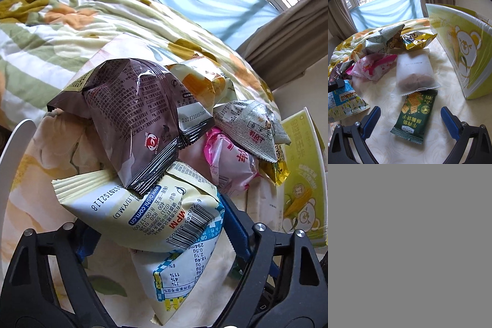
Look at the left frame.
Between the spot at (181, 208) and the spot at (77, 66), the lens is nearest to the spot at (181, 208).
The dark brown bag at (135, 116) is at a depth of 8.2 cm.
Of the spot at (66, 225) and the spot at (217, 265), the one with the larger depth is the spot at (217, 265).
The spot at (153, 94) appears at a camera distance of 9.2 cm.
